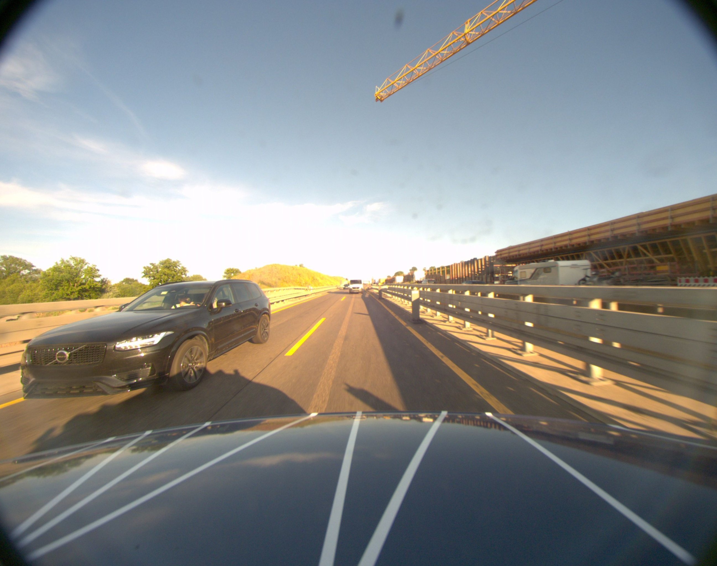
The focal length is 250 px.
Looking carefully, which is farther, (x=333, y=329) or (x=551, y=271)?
(x=551, y=271)

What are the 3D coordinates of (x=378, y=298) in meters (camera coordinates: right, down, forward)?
(1.75, 1.26, 24.19)

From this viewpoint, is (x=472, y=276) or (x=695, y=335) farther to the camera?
(x=472, y=276)

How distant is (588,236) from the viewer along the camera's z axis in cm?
2074

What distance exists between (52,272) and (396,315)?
113718 mm

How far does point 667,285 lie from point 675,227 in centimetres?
358

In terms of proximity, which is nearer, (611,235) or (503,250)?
(611,235)

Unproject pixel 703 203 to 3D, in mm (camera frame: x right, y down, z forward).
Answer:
(18890, -4533, 13853)

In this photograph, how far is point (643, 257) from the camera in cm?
1878

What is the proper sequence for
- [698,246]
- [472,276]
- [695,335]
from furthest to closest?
[472,276]
[698,246]
[695,335]

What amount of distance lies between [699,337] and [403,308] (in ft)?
33.8

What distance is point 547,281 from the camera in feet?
59.1

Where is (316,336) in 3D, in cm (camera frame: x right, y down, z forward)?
(-141, 164, 820)

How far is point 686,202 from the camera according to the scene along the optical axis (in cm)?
1452

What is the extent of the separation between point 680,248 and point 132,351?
27528mm

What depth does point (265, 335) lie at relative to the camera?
7061 millimetres

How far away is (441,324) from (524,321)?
16.0 ft

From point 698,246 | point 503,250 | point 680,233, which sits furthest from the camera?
point 503,250

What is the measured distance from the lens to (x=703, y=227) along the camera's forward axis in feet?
47.8

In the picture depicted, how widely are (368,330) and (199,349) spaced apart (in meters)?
5.47

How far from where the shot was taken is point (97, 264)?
7994 cm

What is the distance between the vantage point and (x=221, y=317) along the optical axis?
4.94 metres

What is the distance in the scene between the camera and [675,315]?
246cm
